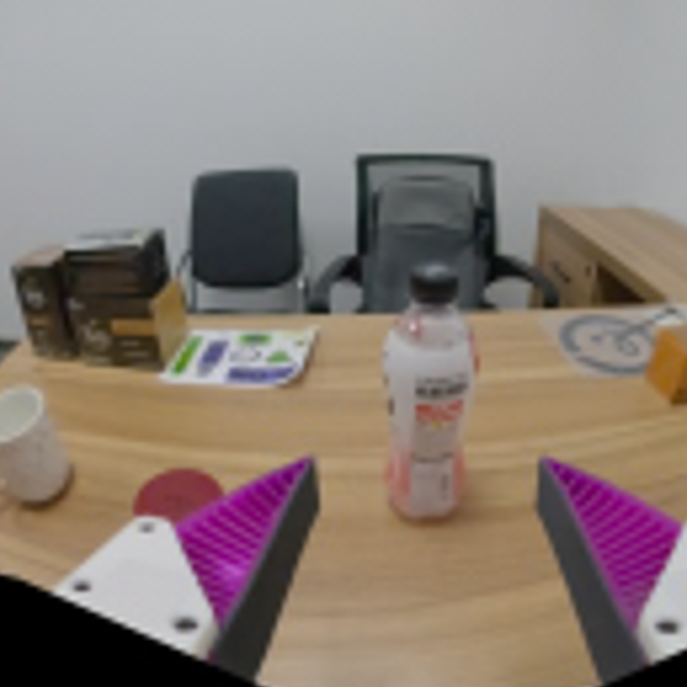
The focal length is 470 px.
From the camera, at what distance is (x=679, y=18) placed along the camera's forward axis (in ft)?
3.075

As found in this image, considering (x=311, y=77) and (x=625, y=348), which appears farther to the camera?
(x=311, y=77)

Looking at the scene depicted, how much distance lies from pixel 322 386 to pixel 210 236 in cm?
110.0

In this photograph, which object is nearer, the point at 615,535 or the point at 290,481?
the point at 615,535

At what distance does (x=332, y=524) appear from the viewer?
37.2 centimetres

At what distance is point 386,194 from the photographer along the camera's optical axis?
1214 mm

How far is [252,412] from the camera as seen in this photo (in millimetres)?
513

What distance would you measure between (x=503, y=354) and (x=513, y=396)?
99 mm

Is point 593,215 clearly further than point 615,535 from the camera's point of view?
Yes

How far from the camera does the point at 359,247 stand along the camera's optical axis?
1.318 metres

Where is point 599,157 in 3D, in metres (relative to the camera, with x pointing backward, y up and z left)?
(-1.547, 0.738, -1.002)

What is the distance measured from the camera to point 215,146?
160.4 centimetres

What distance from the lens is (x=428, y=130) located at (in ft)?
5.097

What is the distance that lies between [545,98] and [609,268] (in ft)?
3.078

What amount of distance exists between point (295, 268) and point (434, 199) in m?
0.508

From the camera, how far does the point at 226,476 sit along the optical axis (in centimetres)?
42.5

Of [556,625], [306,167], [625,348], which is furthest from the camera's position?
[306,167]

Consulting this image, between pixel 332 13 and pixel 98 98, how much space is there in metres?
1.001

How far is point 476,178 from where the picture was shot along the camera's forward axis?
1306 millimetres

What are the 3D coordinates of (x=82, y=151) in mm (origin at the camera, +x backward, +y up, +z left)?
(-1606, 742, 1146)

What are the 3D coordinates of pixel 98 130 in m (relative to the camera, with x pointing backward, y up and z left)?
(-1.566, 0.812, 1.055)

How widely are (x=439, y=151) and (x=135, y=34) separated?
1.319 metres

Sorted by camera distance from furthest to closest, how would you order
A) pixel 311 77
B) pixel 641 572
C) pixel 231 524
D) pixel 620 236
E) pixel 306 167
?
pixel 306 167
pixel 311 77
pixel 620 236
pixel 231 524
pixel 641 572
